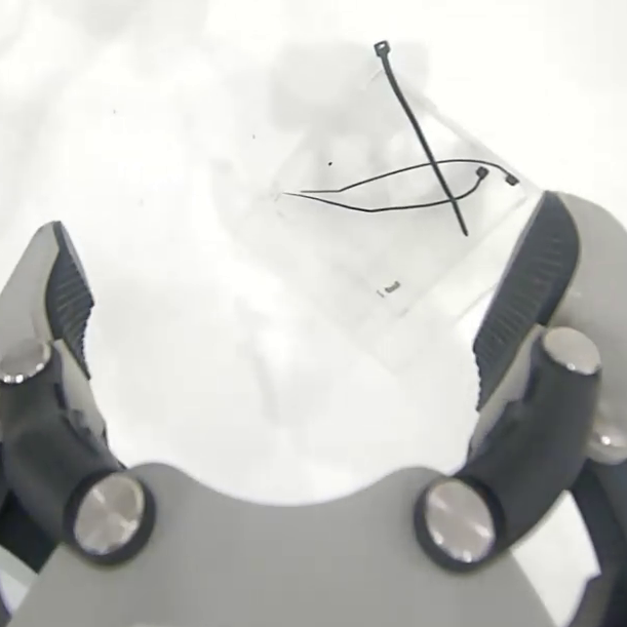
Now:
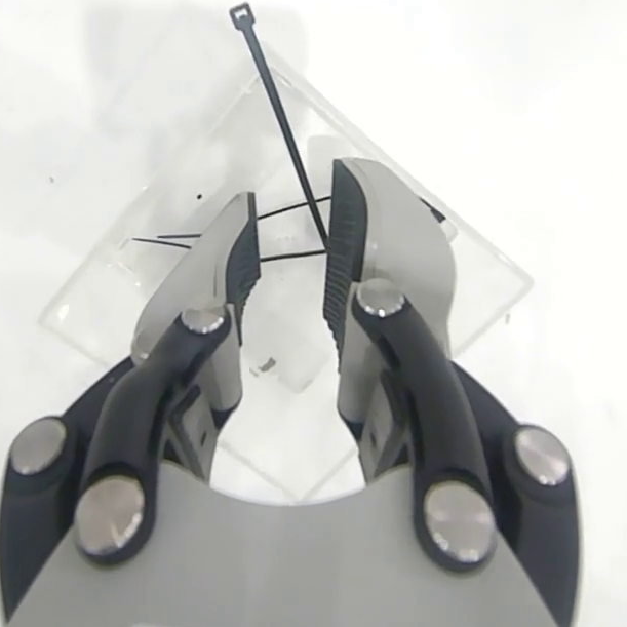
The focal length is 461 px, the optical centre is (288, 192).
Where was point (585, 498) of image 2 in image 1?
out of view
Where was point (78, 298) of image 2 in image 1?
[258, 221]
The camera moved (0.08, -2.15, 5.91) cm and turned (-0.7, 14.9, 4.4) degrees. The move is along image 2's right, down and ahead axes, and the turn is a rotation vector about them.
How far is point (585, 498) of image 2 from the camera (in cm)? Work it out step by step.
Same point in image 1: out of view, so can't triangulate
Estimated depth ~ 18.3 cm
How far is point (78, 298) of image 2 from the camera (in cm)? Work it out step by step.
Same point in image 1: (258, 221)
Lens distortion: small
Without the rotation = (258, 221) rotated by (0.7, -14.9, -4.4) degrees = (135, 224)
Shift in y = 224 - 298 = -74 px
Pixels from centre = 224 - 192 = 32 px
Depth = (focal length * move down - pixels from centre * move ahead) / shift = (461 * (-2.15) - 32 * 5.91) / (-74) = (-991.15 - 189.12) / (-74) = -1180.27 / (-74) = 15.9 cm
